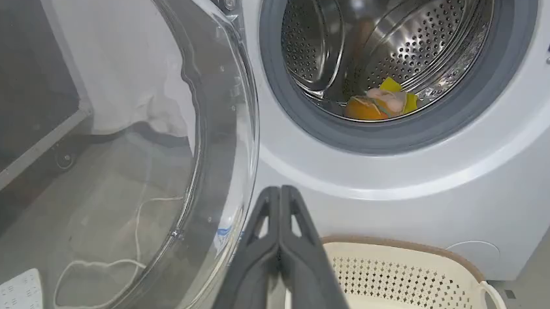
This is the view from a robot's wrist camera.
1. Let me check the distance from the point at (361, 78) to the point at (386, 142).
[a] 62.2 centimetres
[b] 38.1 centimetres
b
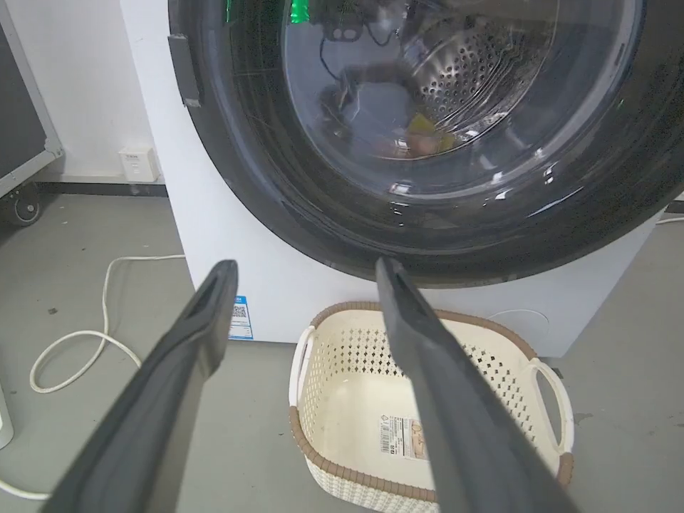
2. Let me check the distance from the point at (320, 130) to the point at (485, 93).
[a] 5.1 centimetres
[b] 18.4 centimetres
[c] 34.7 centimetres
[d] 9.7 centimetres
b
